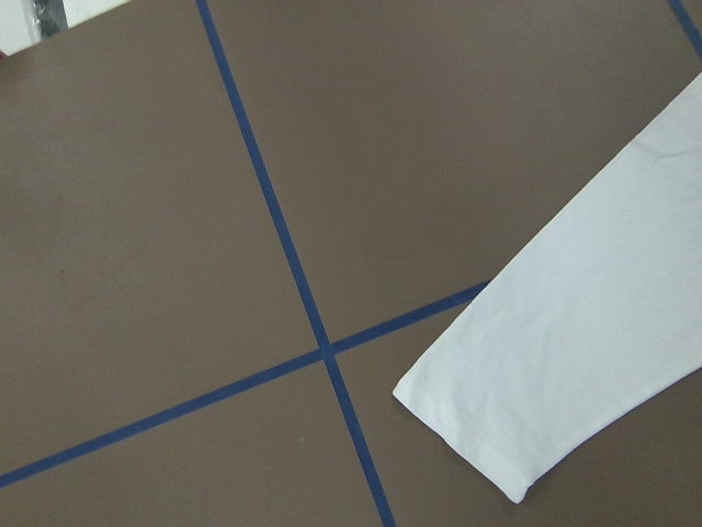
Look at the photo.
- Please report the distance between the lens and the outstretched cuff at column 494, row 438. In cm, please.
- 41.6 centimetres
- Please report the distance between the lens and the surface at column 136, row 320. In cm, please.
- 46.9 centimetres
- Please report the distance between the lens and the surface at column 621, row 477. In cm, please.
- 40.2 centimetres
- Please report the distance between the lens and the surface at column 144, row 80. In cm, please.
- 52.0 centimetres
- Please report the distance between the lens and the surface at column 61, row 262. In cm, please.
- 48.9 centimetres
